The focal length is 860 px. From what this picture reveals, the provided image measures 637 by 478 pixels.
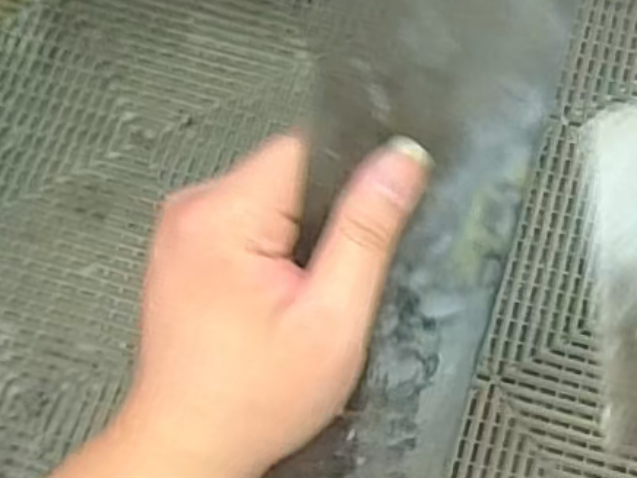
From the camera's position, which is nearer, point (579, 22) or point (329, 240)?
point (329, 240)

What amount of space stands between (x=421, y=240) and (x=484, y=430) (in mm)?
512

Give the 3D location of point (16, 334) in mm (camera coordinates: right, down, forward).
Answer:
(-264, 86, 848)

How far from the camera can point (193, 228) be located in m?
0.277

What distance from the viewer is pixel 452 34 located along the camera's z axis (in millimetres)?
266

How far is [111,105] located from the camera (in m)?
0.886

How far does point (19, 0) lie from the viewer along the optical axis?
912mm

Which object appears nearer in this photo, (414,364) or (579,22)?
(414,364)

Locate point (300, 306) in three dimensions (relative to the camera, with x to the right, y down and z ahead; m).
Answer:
(-0.004, 0.021, 0.277)

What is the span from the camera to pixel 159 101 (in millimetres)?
893

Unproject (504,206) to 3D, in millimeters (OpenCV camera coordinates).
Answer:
(70, -12, 314)

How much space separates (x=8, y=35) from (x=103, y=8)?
0.091 meters

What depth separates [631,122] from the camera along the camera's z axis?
28.8 cm

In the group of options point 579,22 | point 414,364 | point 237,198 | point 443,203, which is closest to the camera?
point 237,198

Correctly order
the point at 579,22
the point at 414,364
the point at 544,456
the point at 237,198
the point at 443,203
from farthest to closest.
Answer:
the point at 579,22 > the point at 544,456 > the point at 414,364 > the point at 443,203 > the point at 237,198

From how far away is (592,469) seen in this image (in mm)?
747

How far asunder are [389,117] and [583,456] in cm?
57.2

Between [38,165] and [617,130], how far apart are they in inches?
27.08

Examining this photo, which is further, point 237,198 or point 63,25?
point 63,25

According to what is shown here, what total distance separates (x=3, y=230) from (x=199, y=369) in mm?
635

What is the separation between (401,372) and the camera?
1.148ft

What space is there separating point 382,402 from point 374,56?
0.155 m

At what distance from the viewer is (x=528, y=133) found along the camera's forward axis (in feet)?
0.973
